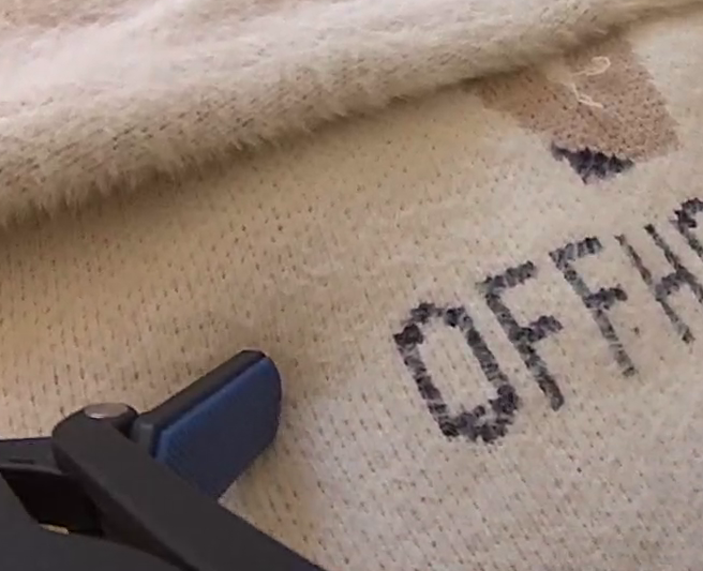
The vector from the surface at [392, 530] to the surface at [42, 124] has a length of 10.3 cm.
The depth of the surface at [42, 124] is 15.4 cm.
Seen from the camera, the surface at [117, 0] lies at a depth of 19.8 cm.
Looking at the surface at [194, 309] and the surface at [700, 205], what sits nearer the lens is the surface at [194, 309].
